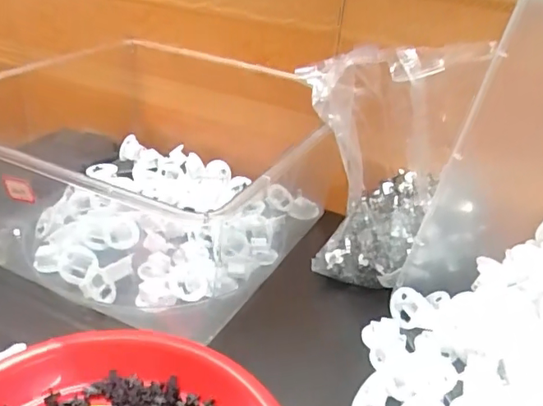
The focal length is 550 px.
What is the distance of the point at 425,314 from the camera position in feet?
1.430

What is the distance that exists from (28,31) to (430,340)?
581 millimetres

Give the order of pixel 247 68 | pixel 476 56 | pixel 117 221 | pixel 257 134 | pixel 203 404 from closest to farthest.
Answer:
pixel 203 404 → pixel 476 56 → pixel 117 221 → pixel 247 68 → pixel 257 134

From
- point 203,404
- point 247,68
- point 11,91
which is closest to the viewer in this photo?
point 203,404

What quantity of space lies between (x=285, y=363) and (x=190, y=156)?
0.807ft

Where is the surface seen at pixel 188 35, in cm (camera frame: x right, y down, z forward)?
(-9.1, -18.4, 59.9)

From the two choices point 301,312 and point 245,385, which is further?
point 301,312

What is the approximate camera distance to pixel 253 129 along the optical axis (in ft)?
2.084

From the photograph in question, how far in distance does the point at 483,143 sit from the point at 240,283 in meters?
0.236

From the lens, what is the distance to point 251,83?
0.575m

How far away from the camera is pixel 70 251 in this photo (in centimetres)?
46.9

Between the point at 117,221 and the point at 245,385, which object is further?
the point at 117,221

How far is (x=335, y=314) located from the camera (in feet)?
1.674

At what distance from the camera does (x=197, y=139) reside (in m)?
0.678

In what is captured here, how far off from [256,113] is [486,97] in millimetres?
273

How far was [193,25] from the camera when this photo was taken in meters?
0.580

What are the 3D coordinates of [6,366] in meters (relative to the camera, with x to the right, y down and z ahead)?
(-0.177, 0.109, 0.363)

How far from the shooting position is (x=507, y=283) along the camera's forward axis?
0.431 m

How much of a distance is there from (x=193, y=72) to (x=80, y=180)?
282 millimetres

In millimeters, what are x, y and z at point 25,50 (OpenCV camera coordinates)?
(-308, -192, 685)

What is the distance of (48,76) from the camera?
2.208 ft

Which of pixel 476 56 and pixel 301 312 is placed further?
pixel 301 312

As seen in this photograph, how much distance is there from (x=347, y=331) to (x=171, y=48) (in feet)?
1.136
